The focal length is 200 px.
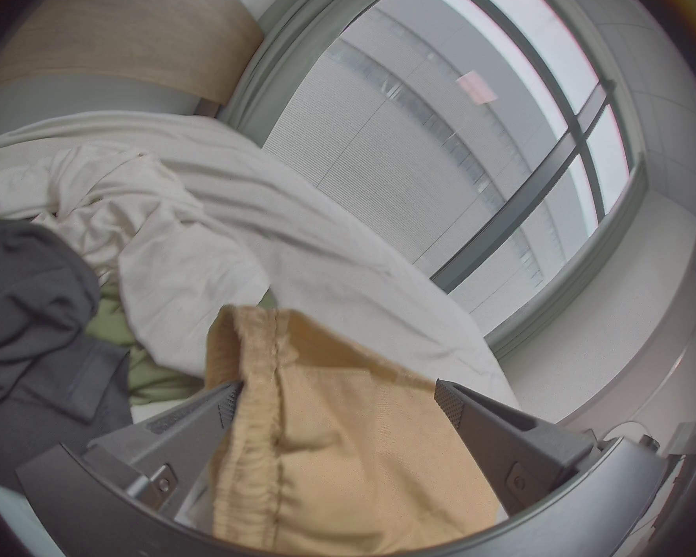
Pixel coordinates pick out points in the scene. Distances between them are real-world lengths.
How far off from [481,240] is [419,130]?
2.503 ft

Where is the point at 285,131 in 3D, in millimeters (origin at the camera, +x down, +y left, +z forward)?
(-737, 303, 854)

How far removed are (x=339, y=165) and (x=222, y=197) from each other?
2.680 feet

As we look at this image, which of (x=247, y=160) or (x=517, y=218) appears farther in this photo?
(x=517, y=218)

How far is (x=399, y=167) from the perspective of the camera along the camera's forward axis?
3.234 feet

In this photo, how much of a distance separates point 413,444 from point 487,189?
1.381 m

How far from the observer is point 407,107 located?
833 millimetres

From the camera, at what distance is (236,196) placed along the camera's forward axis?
1.077 feet

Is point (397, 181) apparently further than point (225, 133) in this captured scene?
Yes

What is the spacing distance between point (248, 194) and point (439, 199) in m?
1.060

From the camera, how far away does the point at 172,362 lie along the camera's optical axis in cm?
10.0

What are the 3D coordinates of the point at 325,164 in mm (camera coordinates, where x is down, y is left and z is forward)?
(-583, 111, 954)

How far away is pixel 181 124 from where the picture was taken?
399 millimetres

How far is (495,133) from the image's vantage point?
2.890 feet

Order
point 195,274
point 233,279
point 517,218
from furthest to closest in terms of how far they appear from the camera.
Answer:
point 517,218 → point 233,279 → point 195,274

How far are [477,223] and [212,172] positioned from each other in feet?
4.561

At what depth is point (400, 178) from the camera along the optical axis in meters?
1.015

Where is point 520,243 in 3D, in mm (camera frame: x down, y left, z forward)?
(-239, -1157, 1121)

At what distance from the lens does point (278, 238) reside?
1.079 ft

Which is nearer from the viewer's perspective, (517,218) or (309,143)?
(309,143)

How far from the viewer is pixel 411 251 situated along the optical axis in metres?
1.242

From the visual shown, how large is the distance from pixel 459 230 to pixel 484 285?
0.427 m

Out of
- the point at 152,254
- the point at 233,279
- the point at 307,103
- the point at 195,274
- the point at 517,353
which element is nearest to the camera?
the point at 152,254
